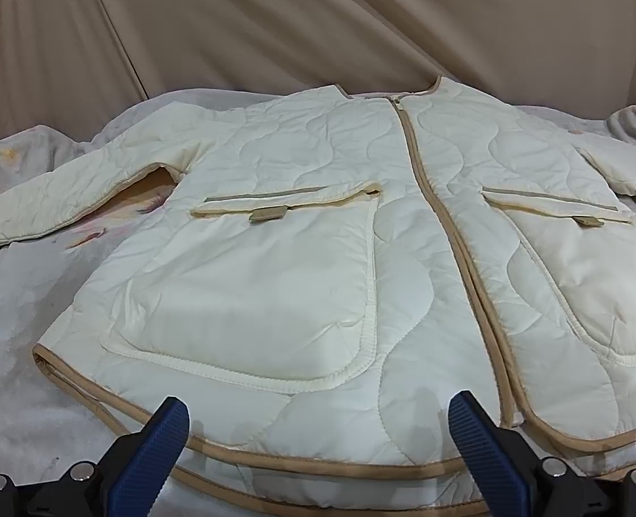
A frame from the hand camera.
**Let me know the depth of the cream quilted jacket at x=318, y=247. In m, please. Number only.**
0.261

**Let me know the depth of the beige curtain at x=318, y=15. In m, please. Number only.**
0.456

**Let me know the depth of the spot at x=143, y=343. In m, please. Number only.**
0.186

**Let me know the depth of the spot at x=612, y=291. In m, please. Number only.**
0.206

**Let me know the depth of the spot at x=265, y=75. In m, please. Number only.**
0.542

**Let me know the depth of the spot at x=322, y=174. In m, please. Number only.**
0.372

